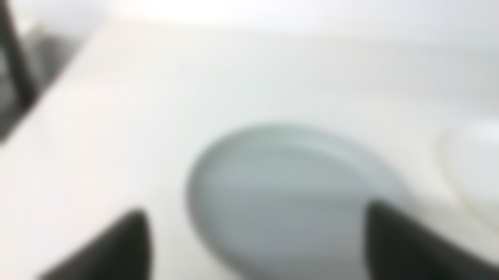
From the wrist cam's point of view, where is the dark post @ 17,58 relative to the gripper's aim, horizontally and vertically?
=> left: 9.8 in / up: 0.5 in
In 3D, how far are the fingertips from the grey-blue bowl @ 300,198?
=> about 7.2 in
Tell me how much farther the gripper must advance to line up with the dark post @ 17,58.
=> about 11.2 in
